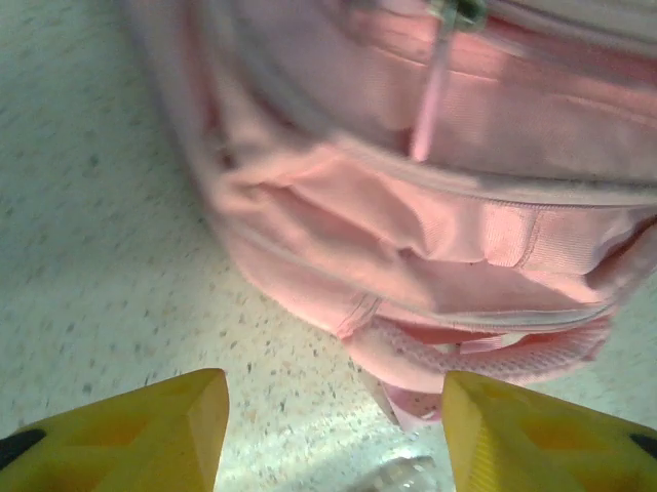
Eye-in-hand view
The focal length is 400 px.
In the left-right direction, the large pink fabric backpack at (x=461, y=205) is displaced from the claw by 0.04 meters right.
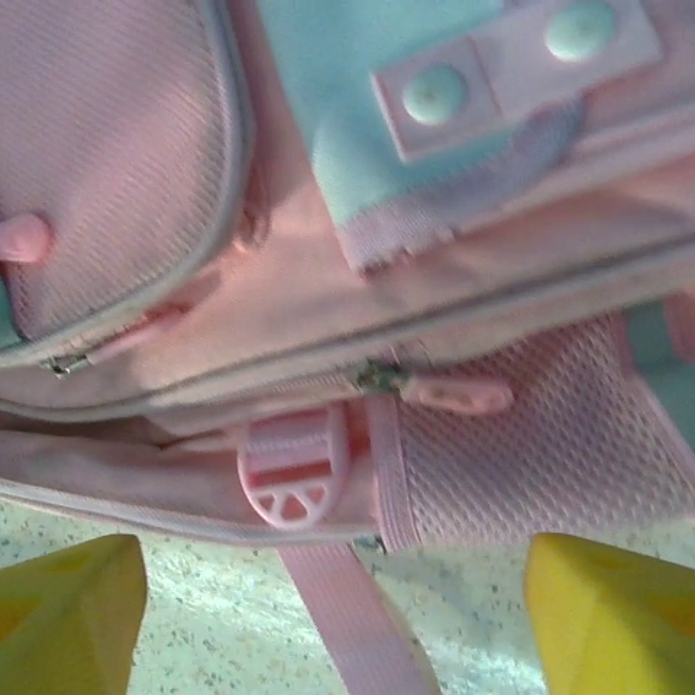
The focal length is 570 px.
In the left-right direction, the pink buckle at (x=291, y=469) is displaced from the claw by 0.01 meters left.
